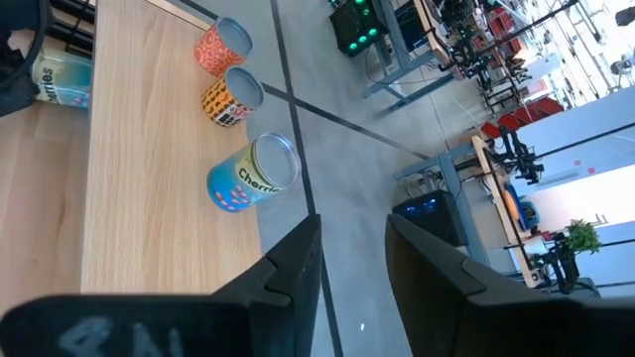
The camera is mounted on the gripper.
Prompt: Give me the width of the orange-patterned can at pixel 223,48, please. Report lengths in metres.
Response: 0.081 metres

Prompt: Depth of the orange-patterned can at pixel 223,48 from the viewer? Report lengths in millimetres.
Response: 427 millimetres

